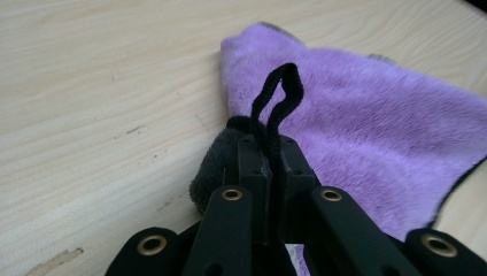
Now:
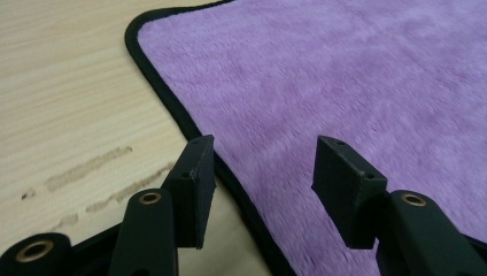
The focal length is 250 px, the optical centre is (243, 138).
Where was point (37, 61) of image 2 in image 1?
out of view
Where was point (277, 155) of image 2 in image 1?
hidden
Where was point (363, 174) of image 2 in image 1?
on the gripper
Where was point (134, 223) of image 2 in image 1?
on the gripper
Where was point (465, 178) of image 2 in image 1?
hidden
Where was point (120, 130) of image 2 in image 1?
[70, 225]
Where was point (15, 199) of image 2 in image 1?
out of view
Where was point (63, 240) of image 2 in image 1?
on the gripper
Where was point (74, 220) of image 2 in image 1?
out of view
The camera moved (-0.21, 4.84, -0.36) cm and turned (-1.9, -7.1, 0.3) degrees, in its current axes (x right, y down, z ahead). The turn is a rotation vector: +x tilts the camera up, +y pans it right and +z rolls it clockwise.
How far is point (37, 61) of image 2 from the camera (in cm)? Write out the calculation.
In image 1: out of view, so can't triangulate
Depth by eye ≈ 17.4 cm
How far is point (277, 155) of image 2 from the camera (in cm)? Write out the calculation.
In image 1: hidden, so can't triangulate
Depth by eye ≈ 15.1 cm
